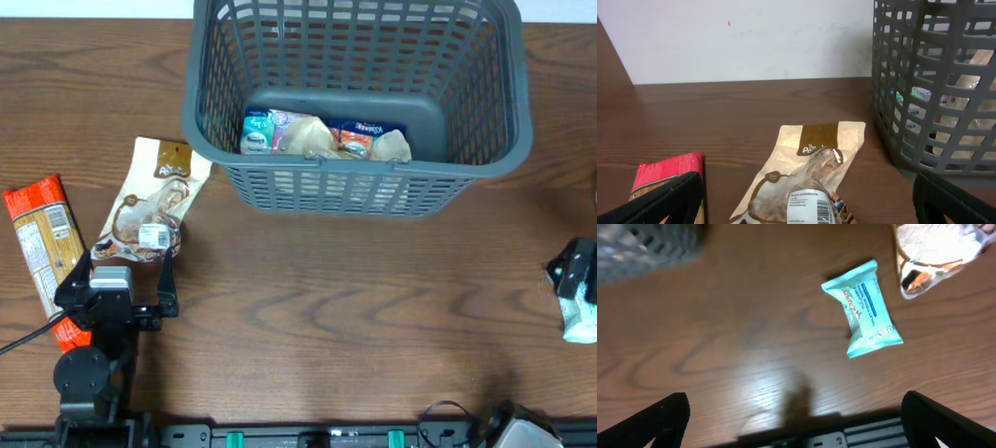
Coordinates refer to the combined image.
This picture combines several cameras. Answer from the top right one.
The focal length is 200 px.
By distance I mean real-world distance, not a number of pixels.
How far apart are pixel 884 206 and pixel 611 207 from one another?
36.8 cm

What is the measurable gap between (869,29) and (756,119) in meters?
0.385

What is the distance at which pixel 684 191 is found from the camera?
8.6 cm

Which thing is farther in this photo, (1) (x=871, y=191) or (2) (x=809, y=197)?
(1) (x=871, y=191)

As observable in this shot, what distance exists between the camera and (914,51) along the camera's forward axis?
0.199 m

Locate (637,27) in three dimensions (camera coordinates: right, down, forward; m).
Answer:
(-0.449, -0.238, 0.561)

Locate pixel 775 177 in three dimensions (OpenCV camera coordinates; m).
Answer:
(-0.033, 0.097, 0.299)

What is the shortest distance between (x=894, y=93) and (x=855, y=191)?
14.4 cm

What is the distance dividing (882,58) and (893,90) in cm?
5.7

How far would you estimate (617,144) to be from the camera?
15.56 inches

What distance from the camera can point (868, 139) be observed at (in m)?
0.372

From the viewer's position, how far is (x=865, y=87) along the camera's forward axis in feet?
1.829

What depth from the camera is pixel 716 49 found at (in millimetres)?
585

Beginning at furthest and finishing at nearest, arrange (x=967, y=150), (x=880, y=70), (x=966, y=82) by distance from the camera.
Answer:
(x=880, y=70) > (x=967, y=150) > (x=966, y=82)

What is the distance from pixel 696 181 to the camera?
0.096 metres

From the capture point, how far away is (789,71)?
0.615 meters

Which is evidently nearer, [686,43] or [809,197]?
[809,197]
